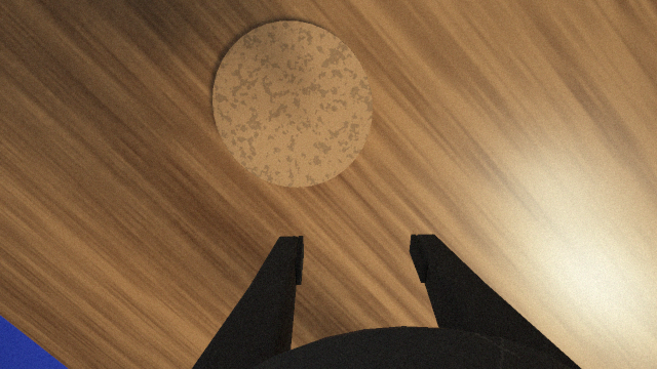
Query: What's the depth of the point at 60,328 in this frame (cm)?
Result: 27.7
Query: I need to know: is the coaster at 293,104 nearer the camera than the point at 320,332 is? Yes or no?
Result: yes
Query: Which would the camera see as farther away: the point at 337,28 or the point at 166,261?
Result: point at 166,261
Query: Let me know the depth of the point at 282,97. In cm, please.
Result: 19.0
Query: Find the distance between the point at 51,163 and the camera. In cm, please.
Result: 22.8
